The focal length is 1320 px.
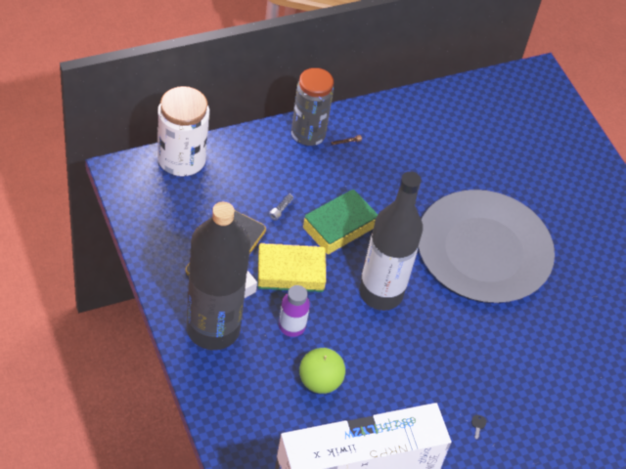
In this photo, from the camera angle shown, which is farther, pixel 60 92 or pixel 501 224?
pixel 60 92

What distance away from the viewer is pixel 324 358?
6.692 feet

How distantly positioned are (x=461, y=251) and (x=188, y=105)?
0.529m

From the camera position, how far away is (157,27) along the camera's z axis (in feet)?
11.091

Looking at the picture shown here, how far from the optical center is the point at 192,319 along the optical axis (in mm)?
2063

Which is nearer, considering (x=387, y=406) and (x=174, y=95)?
(x=387, y=406)

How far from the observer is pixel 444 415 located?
2.078 metres

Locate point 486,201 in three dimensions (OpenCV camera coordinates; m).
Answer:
(0.307, -0.058, 2.329)

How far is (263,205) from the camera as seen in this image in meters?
2.287

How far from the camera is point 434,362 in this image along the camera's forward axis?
2.135 m

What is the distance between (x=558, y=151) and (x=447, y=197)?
26.3cm

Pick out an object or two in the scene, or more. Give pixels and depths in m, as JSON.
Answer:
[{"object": "plate", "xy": [486, 245], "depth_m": 2.282}, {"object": "bolt", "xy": [280, 208], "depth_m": 2.269}]

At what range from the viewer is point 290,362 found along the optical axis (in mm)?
2106

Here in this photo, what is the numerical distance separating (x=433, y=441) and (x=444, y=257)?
56.8 cm

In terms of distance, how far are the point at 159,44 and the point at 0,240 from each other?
0.842m

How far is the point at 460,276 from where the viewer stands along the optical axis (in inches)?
87.94

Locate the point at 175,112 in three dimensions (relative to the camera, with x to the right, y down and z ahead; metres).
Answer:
(-0.229, -0.203, 2.198)

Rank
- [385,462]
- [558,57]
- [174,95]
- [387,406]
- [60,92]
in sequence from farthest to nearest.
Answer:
[558,57] > [60,92] > [174,95] > [387,406] > [385,462]
